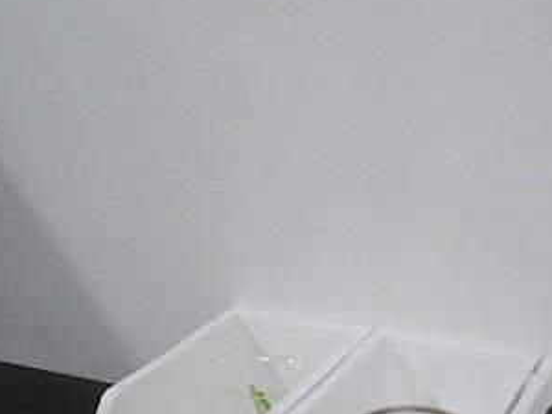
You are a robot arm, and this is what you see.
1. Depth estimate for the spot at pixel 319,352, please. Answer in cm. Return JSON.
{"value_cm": 86.7}
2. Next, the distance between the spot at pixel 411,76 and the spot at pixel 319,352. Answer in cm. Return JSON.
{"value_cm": 28.1}
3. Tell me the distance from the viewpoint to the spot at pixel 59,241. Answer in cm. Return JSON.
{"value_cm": 102.4}
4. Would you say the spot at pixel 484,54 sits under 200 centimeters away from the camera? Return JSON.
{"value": true}
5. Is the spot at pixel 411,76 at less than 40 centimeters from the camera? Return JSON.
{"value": false}
